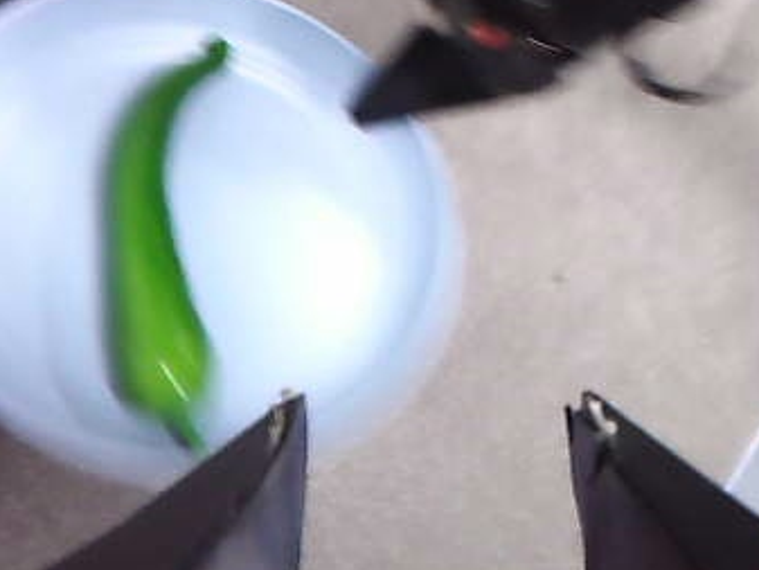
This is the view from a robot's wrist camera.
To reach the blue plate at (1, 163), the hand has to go left.
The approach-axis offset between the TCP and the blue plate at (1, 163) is 20.7 cm.
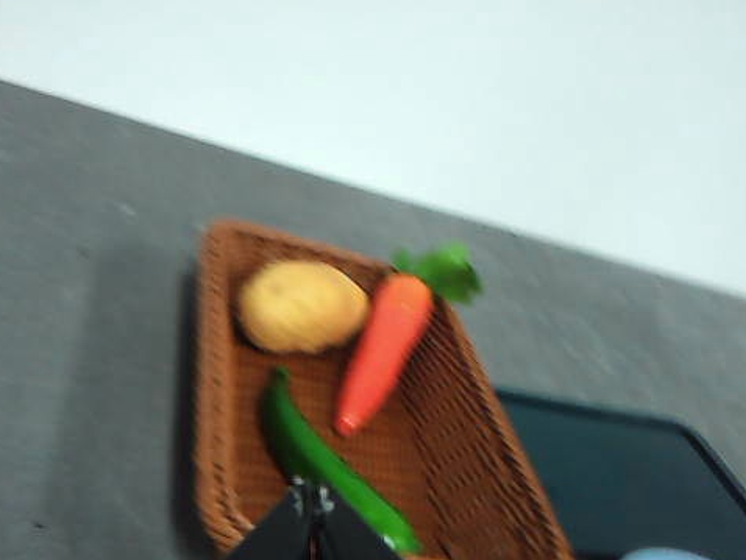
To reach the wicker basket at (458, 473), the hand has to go right.
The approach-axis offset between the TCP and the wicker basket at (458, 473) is 26.1 cm.
